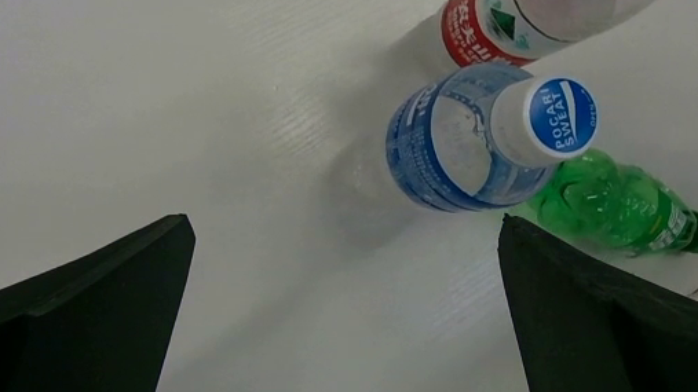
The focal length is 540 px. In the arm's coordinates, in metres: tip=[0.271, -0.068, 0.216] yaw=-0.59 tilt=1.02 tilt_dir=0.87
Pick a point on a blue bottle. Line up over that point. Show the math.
Blue bottle: pixel (497, 140)
Where the gripper would land: (294, 233)
Error right in the image: about 0.060 m
Error up in the image: about 0.031 m
Image right, in the arm's axes = (cos(yaw), sin(yaw)) = (cos(-0.59), sin(-0.59)) = (0.831, -0.556)
Image up, in the arm's axes = (-sin(yaw), cos(yaw)) = (0.556, 0.831)
Move = error right * image right + error up * image up = 0.060 * (0.831, -0.556) + 0.031 * (0.556, 0.831) = (0.067, -0.008) m
Target = tip + move = (0.271, -0.068) + (0.067, -0.008) = (0.338, -0.076) m
Length of the move = sqrt(0.067^2 + (-0.008)^2) = 0.067 m
Lined up before moving (within 0.02 m)? 0.067 >= 0.02, so no
